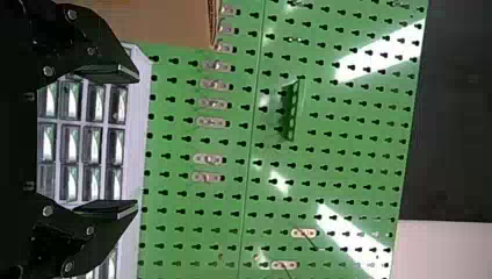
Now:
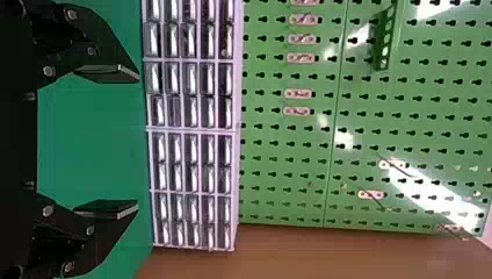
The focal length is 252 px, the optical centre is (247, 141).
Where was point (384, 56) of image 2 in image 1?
[291, 127]
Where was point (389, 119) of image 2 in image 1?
[299, 187]
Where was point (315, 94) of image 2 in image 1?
[225, 160]
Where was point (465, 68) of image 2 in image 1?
[362, 141]
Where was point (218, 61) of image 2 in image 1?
[107, 126]
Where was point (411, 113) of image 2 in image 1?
[319, 181]
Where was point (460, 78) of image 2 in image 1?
[358, 150]
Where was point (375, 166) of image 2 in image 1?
[287, 235]
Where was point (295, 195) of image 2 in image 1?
[204, 270]
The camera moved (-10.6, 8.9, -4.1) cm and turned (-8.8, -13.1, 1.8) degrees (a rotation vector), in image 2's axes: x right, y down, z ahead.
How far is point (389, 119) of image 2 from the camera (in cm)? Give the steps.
Match in image 1: (299, 187)
Lens distortion: small
With the camera's turn undone = (299, 187) rotated by (8.8, 13.1, -1.8) degrees = (363, 147)
Disparity in y = 147 - 119 = 28 px
Pixels from centre = 147 - 141 = 6 px
Depth = (focal length × move down - pixels from centre × move ahead) / disparity = (252 × 8.9 - 6 × (-4.1)) / 28 = (2242.8 - (-24.6)) / 28 = 2267.4 / 28 = 81.0 cm
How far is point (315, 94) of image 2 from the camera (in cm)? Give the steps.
Match in image 1: (225, 160)
Lens distortion: small
With the camera's turn undone = (225, 160) rotated by (8.8, 13.1, -1.8) degrees = (283, 121)
Disparity in x = 283 - 315 = -32 px
Pixels from centre = 283 - 247 = 36 px
Depth = (focal length × move right - pixels from centre × move ahead) / disparity = (252 × (-10.6) - 36 × (-4.1)) / (-32) = (-2671.2 - (-147.6)) / (-32) = -2523.6 / (-32) = 78.9 cm
